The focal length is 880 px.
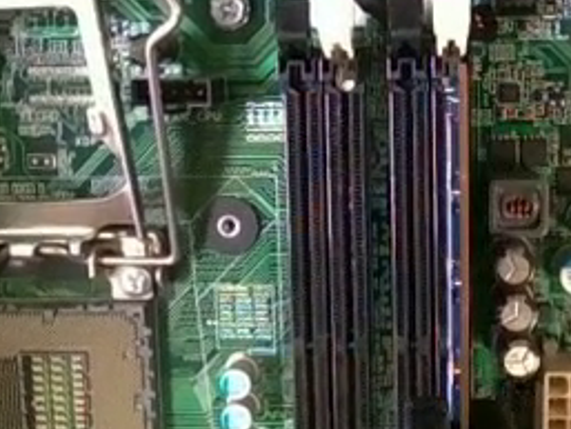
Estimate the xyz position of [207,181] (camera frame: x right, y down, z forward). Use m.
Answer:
(-0.015, -0.007, 0.182)

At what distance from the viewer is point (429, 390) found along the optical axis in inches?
6.86

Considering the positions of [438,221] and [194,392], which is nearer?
[438,221]

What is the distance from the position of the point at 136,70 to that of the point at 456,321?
3.12 inches

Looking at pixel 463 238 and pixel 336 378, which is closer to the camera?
pixel 463 238

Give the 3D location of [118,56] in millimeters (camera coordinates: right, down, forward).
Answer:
(-32, -31, 177)

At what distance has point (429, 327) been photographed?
0.172m

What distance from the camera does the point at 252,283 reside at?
0.604 ft

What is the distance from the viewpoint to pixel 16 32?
0.601 ft

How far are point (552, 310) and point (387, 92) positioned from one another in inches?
2.18

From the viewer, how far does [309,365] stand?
180 millimetres

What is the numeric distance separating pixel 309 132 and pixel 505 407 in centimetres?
6.5

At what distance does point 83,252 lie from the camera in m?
0.182

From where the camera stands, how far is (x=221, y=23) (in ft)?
0.573

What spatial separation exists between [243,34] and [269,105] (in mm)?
15

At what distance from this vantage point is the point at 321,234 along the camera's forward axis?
17.4 cm

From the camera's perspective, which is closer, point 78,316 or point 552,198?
point 552,198

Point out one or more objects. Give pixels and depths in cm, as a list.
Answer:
- ram [458,256]: 15.7 cm
- open processor socket [52,387]: 19.4 cm
- green motherboard [565,123]: 16.8 cm
